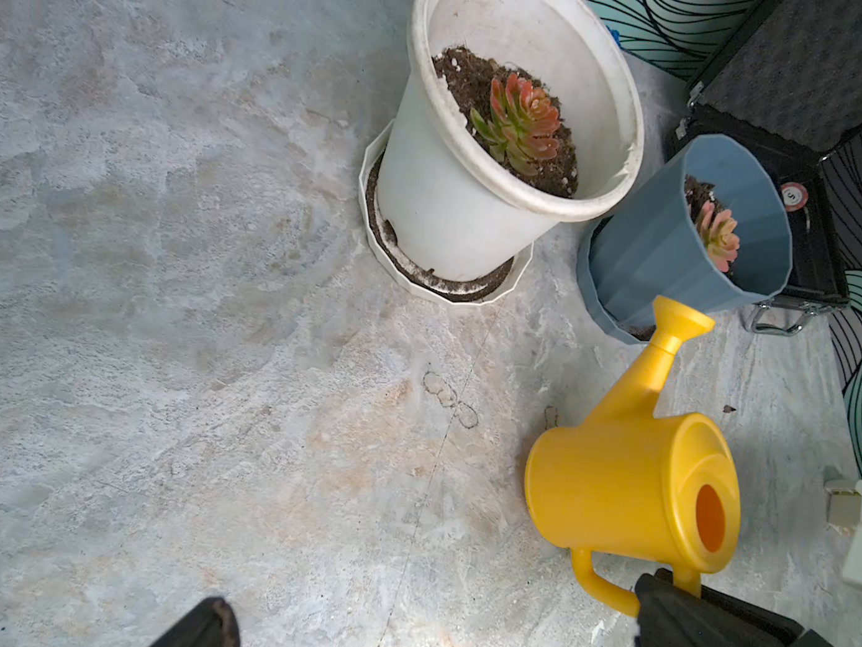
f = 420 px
1. How do I reposition the tool tip sideways and up or down so it's aimed at the white pot seen at (464, 213)?
1.7 cm to the right and 5.5 cm up
2. For the blue pot seen at (646, 257), give the up-or-down offset from the gripper's boresight in the wrist image.
1.2 cm up
3. Could you estimate how far the succulent seen at (526, 117) is from the fingertips of the gripper?
28.6 cm
4. How far should the end effector advance along its axis to be level with the blue pot seen at (646, 257)?
30.2 cm
5. How far to go forward till I'm level with the yellow watering can?
14.4 cm
